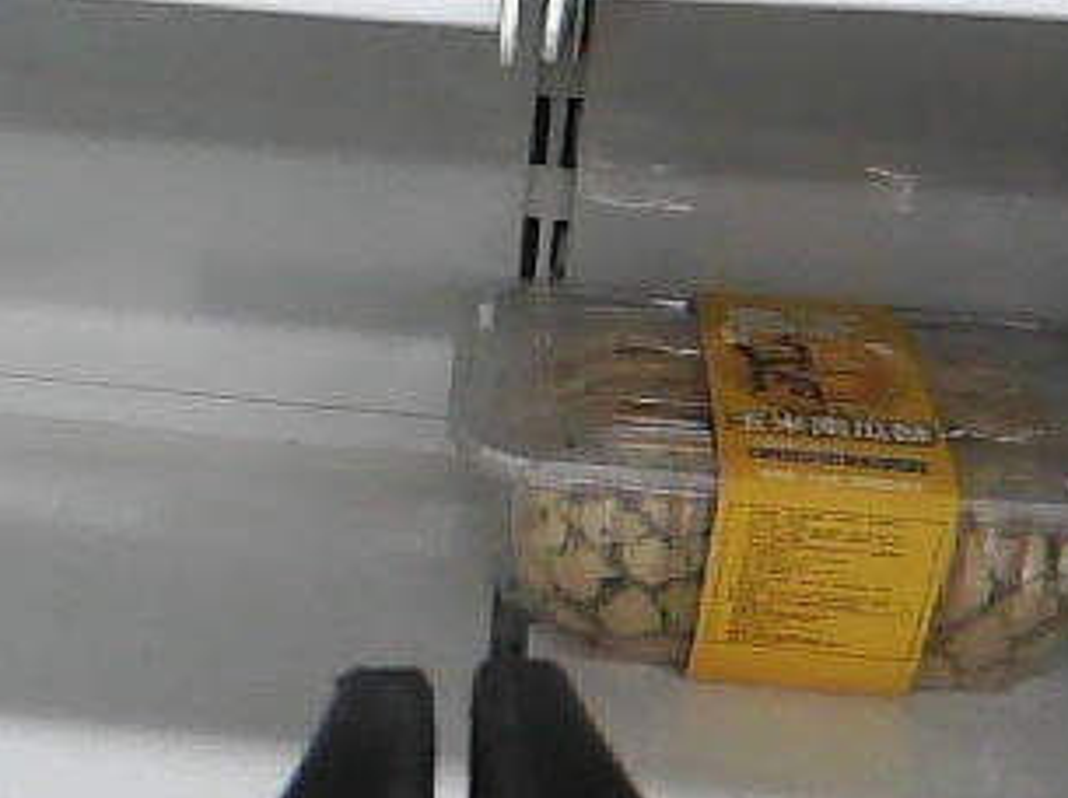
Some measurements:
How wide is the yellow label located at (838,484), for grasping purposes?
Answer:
~7.1 centimetres.
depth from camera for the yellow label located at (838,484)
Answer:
~52.6 centimetres.
